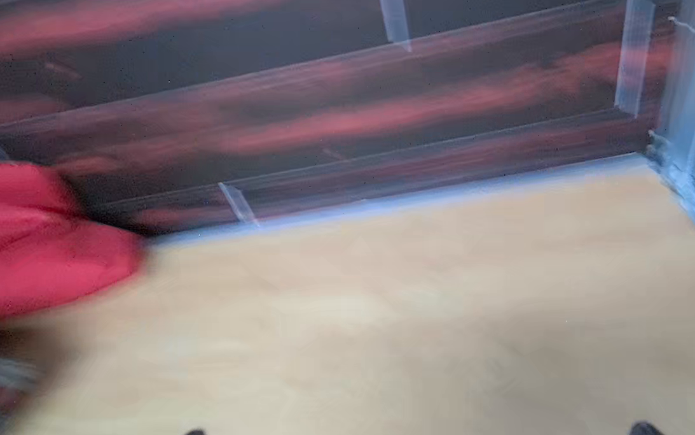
straight-line distance the point at (553,221) to the point at (594,192) (millimeters) = 57
straight-line distance the point at (177,285) to the point at (670,105) (millimeters) = 522
straight-line distance the point at (446,202) to the point at (405,86) (millimeters) = 120
